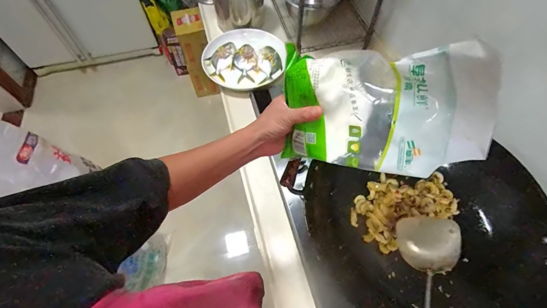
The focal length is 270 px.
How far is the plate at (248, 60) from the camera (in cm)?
96.7
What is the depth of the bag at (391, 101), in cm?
37.7
